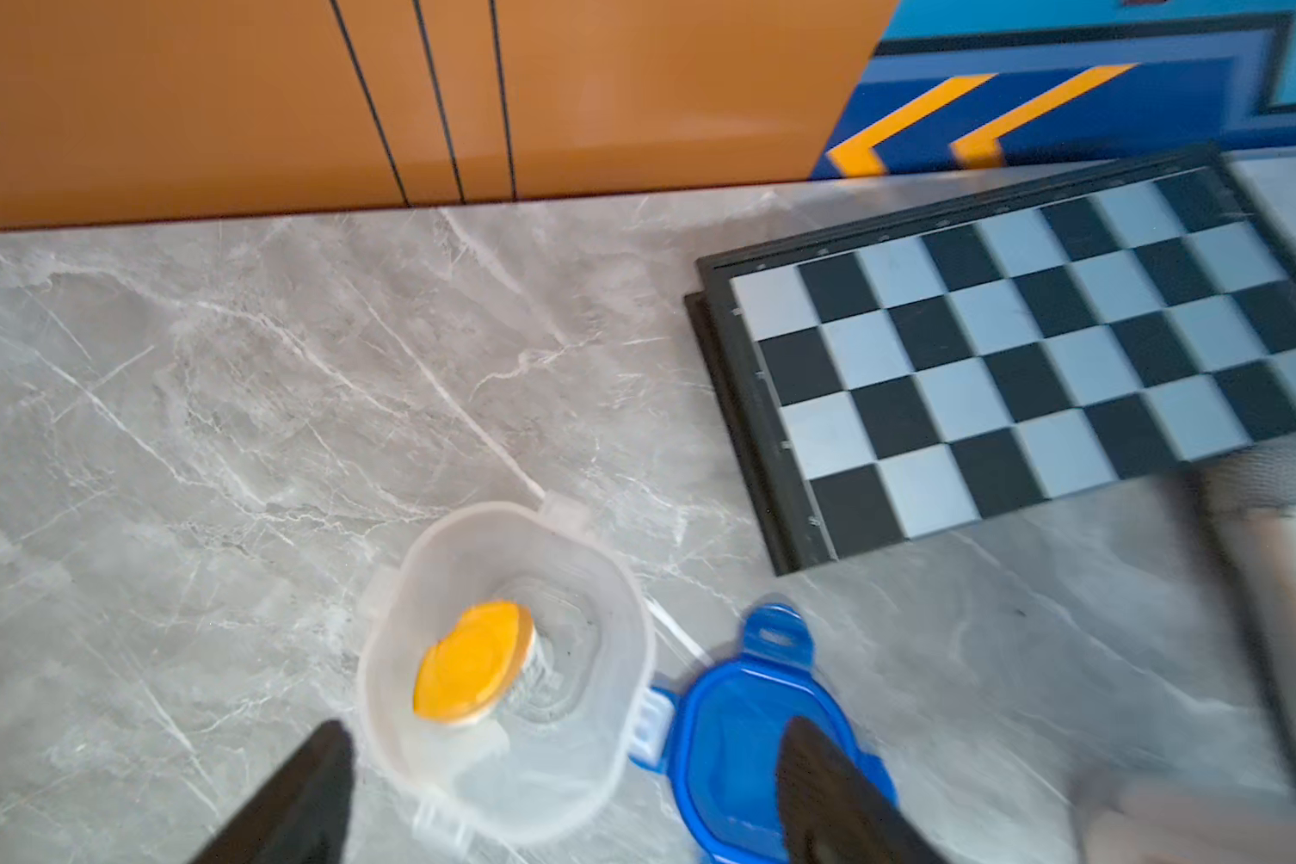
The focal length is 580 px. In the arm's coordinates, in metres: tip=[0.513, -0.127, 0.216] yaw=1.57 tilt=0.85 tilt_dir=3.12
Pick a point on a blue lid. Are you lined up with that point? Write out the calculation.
Blue lid: at (734, 748)
Spot straight below the gripper: (560, 696)
Error right in the image ≈ 0.080 m
Error up in the image ≈ -0.021 m
Image right, in the arm's axes = (cos(yaw), sin(yaw)) = (cos(1.57), sin(1.57)) = (0.001, 1.000)
Image up, in the arm's axes = (-sin(yaw), cos(yaw)) = (-1.000, 0.001)
Move = error right · image right + error up · image up = 0.080 · (0.001, 1.000) + (-0.021) · (-1.000, 0.001) = (0.021, 0.080) m
Target = tip + move = (0.513, -0.127) + (0.021, 0.080) = (0.534, -0.047) m
Distance to move = √(0.021² + 0.080²) = 0.083 m
Lined up (within 0.02 m)? 0.083 ≥ 0.02, so no
